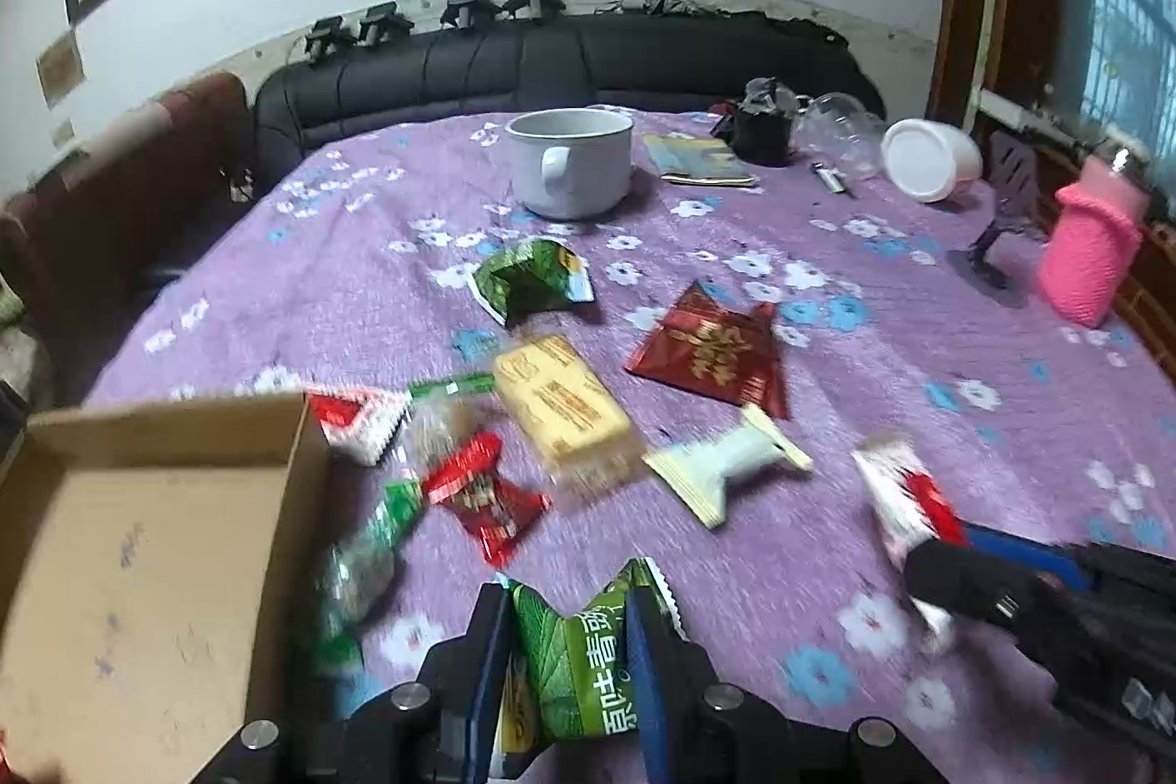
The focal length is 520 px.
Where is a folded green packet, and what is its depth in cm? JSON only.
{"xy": [532, 282], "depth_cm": 23.1}
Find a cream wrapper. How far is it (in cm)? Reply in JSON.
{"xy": [727, 465], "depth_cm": 17.0}
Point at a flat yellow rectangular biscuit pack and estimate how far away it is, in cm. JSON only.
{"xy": [569, 407], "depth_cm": 19.7}
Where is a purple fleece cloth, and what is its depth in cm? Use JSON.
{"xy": [865, 419], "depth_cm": 20.0}
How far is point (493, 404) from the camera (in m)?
0.21
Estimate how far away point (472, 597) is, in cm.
16.1
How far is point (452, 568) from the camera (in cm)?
16.8
